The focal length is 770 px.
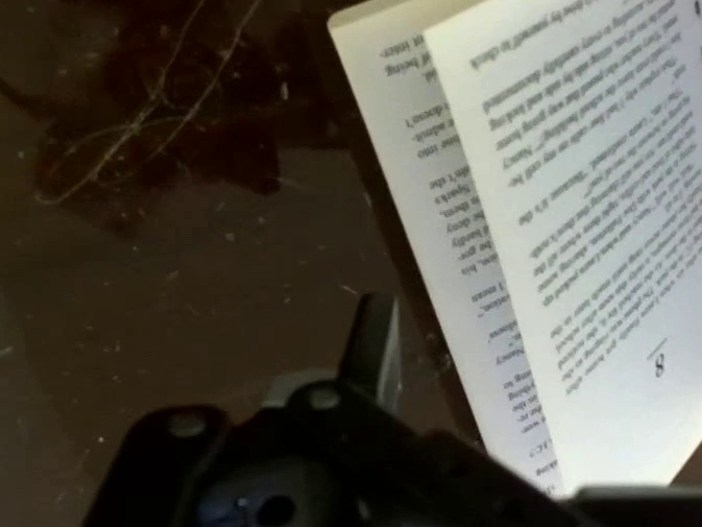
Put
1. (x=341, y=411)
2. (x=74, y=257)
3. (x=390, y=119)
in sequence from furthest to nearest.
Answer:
(x=74, y=257), (x=390, y=119), (x=341, y=411)

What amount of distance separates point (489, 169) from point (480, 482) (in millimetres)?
97

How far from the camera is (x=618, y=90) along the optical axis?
0.19 meters

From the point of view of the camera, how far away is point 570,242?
194 mm

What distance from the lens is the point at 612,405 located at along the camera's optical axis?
22.4 cm

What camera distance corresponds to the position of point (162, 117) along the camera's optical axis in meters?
0.20

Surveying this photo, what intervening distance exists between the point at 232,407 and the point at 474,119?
0.12 m

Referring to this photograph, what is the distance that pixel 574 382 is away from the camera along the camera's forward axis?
8.27 inches

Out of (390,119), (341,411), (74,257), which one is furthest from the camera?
(74,257)

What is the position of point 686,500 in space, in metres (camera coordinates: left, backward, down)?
(-0.042, -0.092, 0.030)

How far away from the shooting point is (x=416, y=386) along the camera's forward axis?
254 millimetres

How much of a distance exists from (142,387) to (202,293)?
3.2 cm

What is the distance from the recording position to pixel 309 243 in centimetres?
22.6

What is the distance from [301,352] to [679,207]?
12.2cm

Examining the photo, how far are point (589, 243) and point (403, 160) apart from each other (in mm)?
55

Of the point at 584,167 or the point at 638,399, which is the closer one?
the point at 584,167

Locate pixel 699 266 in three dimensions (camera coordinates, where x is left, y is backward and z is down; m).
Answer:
(-0.112, -0.233, 0.001)

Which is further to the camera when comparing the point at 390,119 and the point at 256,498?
the point at 390,119

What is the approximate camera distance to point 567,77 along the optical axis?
0.18m

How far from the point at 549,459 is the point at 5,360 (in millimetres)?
150

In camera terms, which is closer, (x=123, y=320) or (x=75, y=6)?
(x=75, y=6)

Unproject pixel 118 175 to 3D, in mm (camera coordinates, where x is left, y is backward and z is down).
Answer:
(59, -208, -23)

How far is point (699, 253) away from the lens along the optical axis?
9.11 inches
